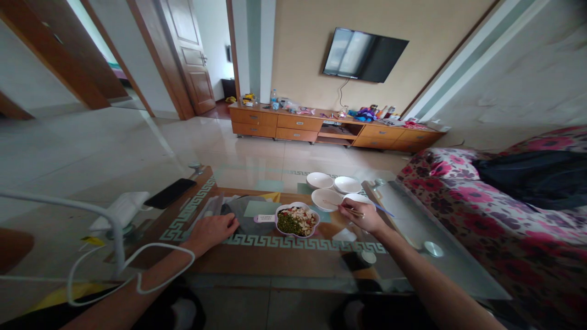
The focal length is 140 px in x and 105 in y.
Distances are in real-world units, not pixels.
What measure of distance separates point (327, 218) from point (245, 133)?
1636 millimetres

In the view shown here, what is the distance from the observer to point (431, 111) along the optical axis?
6.610ft

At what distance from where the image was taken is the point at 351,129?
2.06m

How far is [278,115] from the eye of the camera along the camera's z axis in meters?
1.60

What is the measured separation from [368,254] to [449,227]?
0.82 m

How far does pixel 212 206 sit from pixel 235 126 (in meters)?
1.33

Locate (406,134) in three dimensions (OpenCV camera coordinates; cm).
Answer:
(150.6, -53.5, 186.8)

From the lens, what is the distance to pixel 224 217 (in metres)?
0.41

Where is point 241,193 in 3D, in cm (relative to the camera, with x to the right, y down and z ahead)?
(-34.0, 25.5, 98.0)

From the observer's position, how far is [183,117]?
7.150 ft

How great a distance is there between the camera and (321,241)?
0.44 metres

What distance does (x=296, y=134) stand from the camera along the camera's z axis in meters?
1.77

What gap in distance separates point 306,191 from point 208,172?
550 mm

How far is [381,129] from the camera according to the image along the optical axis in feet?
5.78

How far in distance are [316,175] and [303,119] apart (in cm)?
125.6

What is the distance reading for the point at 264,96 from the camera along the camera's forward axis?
1790 mm

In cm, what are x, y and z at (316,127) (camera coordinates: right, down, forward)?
(31.0, -61.8, 172.6)

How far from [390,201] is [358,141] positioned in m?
1.09
